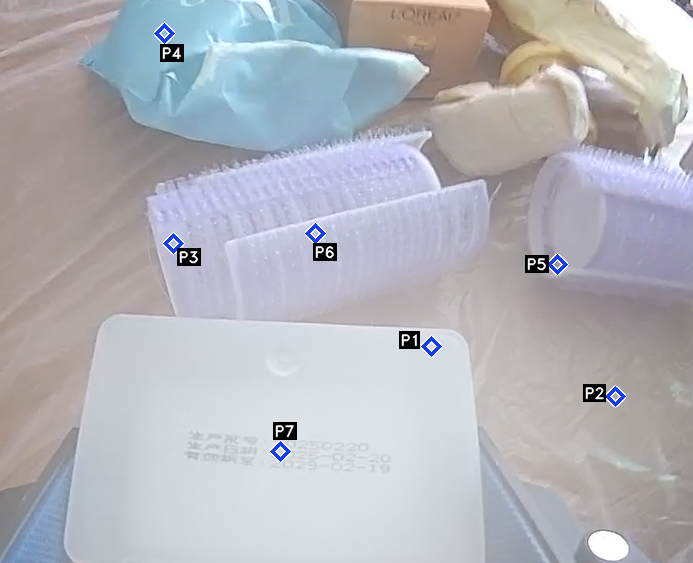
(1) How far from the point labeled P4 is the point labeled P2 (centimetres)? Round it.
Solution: 18 cm
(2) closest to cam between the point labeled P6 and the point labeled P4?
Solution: the point labeled P6
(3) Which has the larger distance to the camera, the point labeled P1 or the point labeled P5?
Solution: the point labeled P5
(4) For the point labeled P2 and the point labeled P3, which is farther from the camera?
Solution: the point labeled P2
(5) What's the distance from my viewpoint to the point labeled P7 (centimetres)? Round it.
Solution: 10 cm
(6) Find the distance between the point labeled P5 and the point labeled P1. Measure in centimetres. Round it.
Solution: 6 cm
